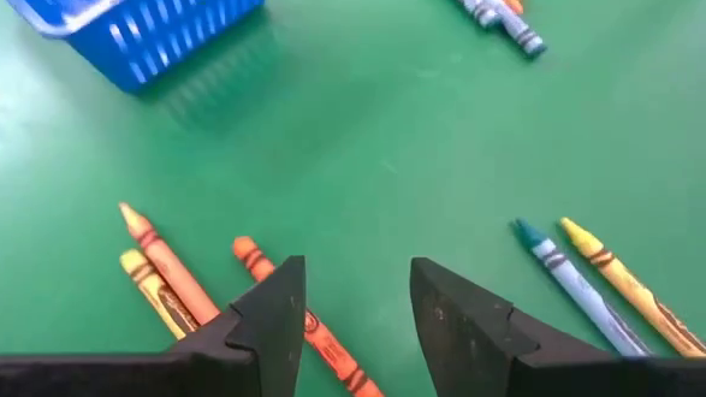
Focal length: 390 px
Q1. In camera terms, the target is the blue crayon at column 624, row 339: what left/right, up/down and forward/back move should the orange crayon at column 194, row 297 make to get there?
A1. 16.9cm to the right / 1.7cm down / 0.1cm forward

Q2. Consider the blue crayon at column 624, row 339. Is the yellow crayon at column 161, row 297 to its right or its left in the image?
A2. Left

